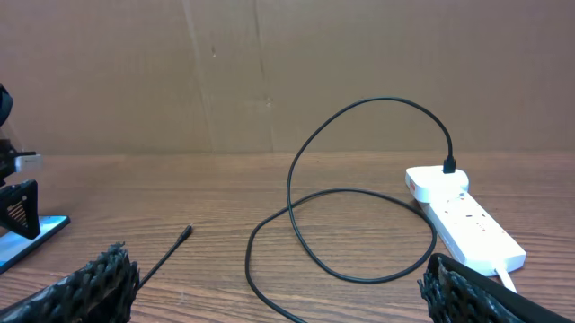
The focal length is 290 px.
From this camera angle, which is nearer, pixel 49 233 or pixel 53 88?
pixel 49 233

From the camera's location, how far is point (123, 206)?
519 mm

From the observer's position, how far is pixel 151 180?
604 mm

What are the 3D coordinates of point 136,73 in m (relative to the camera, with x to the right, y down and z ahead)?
(-0.334, -0.195, 0.650)

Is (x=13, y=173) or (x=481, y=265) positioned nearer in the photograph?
(x=481, y=265)

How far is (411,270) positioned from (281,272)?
14.5 cm

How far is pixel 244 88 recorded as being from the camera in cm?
61.3

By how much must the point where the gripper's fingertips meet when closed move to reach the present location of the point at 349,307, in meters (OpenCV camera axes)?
(0.064, 0.112, 0.194)

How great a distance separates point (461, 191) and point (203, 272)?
34.2 centimetres

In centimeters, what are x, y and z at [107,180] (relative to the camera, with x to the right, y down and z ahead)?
(-38.6, 4.5, 62.9)

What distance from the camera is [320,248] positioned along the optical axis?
36.7 centimetres

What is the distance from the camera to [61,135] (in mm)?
777

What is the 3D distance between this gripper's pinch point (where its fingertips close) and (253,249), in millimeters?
300

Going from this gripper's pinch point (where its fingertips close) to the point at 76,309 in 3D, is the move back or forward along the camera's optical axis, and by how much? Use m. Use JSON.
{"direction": "back", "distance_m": 0.028}

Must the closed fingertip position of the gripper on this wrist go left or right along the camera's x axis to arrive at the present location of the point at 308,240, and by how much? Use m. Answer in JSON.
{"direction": "right", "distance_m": 0.031}

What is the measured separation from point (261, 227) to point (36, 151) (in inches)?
31.42

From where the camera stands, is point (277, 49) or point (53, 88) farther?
point (53, 88)

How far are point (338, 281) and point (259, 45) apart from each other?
44.9 centimetres

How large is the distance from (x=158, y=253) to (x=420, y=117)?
1.685ft

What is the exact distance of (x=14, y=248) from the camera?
0.414 m

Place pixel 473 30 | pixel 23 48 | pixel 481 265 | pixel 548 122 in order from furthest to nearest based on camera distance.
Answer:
pixel 23 48
pixel 548 122
pixel 473 30
pixel 481 265

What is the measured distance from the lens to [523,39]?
48.0 centimetres

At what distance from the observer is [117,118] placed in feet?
2.349

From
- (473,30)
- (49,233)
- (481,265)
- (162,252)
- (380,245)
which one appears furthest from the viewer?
(473,30)

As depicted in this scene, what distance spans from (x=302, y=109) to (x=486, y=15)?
35.0 cm

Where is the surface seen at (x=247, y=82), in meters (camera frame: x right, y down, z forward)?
(-0.078, -0.160, 0.606)

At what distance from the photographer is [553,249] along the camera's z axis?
12.76 inches
